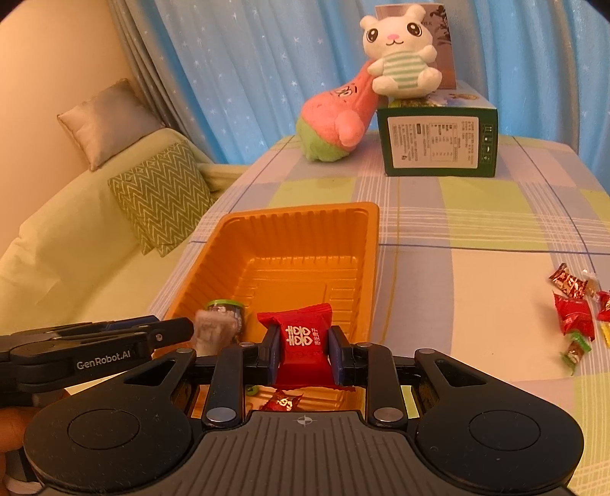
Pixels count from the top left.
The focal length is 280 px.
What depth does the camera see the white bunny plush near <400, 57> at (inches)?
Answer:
13.6
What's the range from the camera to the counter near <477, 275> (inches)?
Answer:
11.4
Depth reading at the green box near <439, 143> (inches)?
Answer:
15.6
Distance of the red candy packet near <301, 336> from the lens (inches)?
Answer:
5.1
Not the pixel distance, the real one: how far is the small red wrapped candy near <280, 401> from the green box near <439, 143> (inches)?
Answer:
16.9
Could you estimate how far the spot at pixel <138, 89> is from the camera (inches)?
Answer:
45.5
